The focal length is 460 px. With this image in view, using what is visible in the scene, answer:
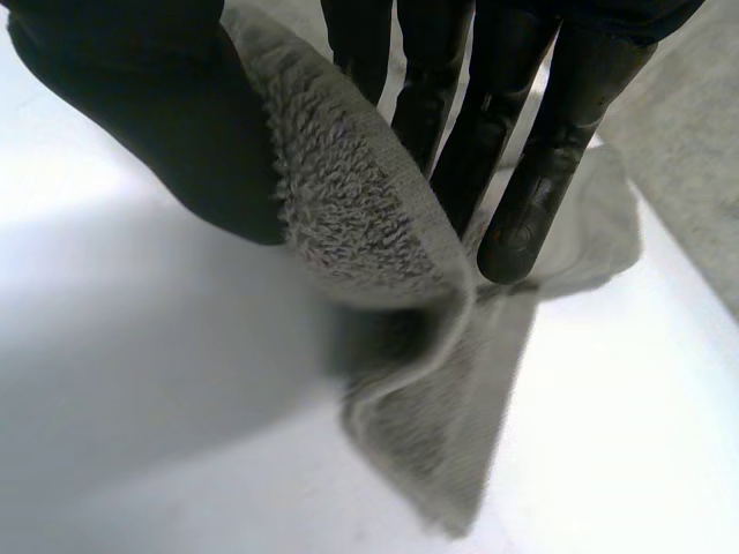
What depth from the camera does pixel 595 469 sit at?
10.03 inches

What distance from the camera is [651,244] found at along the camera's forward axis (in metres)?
0.518

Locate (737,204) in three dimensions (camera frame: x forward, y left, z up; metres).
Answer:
(0.529, -0.437, 0.080)

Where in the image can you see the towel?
(359, 208)

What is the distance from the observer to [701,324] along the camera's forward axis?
0.439m

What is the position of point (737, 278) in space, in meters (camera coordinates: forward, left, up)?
(0.537, -0.444, -0.007)

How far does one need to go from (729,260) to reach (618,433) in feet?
1.316

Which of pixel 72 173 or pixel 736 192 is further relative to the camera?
pixel 736 192

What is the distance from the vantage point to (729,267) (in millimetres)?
541

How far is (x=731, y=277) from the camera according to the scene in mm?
541

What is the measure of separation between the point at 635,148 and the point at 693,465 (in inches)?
17.36

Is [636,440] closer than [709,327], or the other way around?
[636,440]

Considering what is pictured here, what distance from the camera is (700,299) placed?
49.2 cm

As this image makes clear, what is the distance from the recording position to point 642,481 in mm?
268

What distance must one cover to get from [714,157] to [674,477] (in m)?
0.433

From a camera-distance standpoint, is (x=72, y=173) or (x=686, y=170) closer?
(x=72, y=173)

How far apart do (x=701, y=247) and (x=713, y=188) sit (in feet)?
0.236

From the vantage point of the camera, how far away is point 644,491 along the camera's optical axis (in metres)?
0.265
